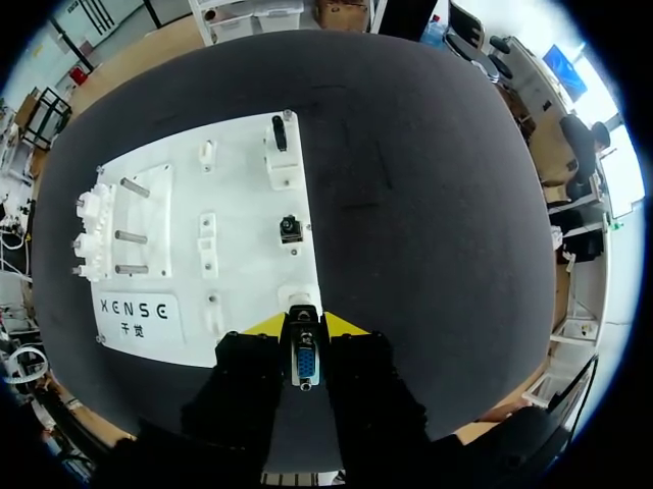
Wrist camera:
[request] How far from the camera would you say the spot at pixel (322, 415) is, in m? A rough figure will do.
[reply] 0.17 m
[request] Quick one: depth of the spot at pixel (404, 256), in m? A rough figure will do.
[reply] 0.20 m
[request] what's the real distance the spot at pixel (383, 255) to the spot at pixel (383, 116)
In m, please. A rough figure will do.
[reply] 0.16 m
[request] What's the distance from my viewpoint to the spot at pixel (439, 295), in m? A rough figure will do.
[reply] 0.19 m
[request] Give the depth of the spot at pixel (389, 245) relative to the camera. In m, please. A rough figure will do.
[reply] 0.20 m
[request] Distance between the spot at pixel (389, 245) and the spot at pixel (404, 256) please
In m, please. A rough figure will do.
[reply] 0.02 m
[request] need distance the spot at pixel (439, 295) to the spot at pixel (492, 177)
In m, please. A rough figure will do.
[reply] 0.19 m
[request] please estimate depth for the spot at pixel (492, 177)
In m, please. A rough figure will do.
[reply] 0.22 m
